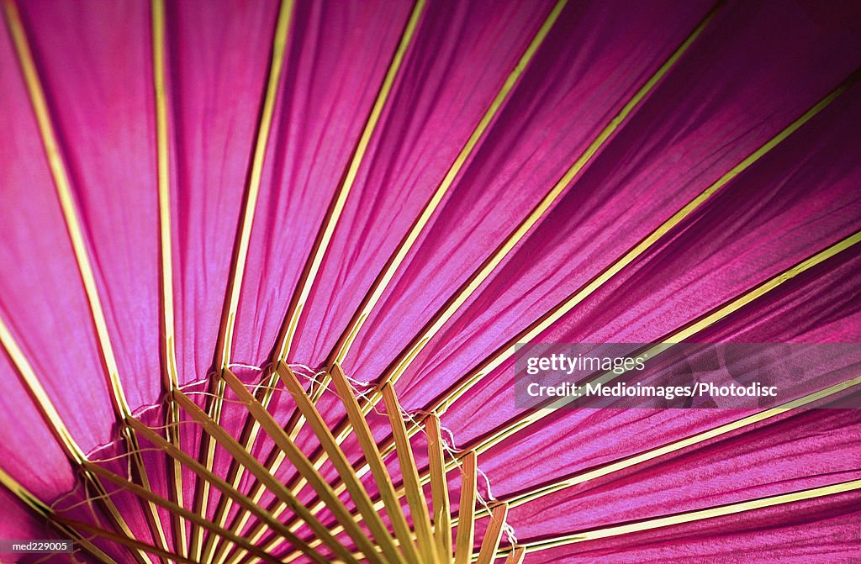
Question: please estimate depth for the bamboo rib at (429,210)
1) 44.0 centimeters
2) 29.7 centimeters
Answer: 1

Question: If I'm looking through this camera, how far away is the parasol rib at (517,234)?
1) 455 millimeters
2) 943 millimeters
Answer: 1

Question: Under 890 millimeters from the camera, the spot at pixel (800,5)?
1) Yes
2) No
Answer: 1

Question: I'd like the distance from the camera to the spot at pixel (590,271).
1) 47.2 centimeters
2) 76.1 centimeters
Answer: 1

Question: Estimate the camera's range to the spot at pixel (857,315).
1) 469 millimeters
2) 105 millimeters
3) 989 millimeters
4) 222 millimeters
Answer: 1

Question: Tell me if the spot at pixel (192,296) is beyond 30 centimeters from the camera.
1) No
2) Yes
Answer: 2

